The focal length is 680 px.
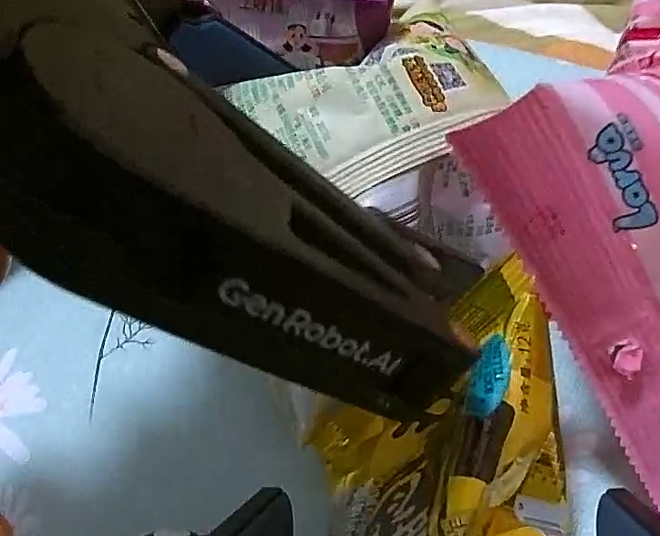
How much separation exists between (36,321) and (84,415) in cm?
5.5

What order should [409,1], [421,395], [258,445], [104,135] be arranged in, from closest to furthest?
1. [104,135]
2. [421,395]
3. [258,445]
4. [409,1]

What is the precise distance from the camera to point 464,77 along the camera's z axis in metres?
0.173

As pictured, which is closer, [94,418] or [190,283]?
[190,283]

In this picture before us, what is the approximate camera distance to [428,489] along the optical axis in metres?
0.128

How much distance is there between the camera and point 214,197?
9.1cm

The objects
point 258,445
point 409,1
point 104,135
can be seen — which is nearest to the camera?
point 104,135

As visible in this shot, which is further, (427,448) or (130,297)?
(427,448)

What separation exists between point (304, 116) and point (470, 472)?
99mm

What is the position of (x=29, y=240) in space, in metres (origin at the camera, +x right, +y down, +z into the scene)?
(-0.041, -0.005, 0.086)

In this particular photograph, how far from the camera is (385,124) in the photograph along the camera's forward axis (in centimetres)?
16.7

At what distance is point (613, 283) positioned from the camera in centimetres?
13.5

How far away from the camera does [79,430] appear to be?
8.60 inches

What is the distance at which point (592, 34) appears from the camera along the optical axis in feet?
1.936

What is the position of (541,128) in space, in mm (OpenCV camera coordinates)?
(39, -27, 122)

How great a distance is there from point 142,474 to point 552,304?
0.137 m

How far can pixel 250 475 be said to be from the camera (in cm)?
19.3

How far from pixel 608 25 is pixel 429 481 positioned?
59.9cm

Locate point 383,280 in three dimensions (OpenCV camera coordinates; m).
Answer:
(0.009, 0.002, 0.114)

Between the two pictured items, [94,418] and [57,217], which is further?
[94,418]

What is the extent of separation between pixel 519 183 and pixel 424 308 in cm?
3.4

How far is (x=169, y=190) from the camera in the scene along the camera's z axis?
0.086m

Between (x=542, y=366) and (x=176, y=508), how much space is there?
11.9cm
